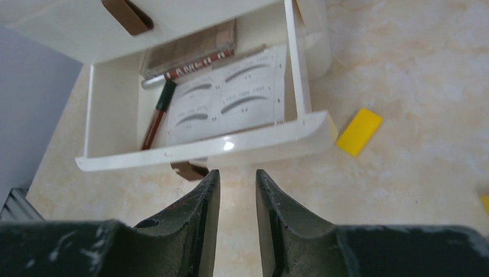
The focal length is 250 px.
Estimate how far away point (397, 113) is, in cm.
27.9
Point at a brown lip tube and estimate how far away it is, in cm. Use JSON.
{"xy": [154, 118], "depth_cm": 30.6}
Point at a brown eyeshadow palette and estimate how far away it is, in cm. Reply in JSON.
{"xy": [190, 49], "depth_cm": 28.9}
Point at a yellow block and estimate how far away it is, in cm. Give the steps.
Location: (358, 131)
Edges: (345, 152), (373, 112)
Apparent size = √((373 − 345)² + (152 − 112)²) = 49 px
Physical size ≈ 5.2 cm
Depth = focal length × physical size ÷ apparent size = 250 × 5.2 ÷ 49 = 26.5 cm
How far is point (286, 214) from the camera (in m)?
0.08
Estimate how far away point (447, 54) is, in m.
0.27
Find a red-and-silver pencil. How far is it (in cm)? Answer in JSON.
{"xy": [190, 69], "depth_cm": 29.6}
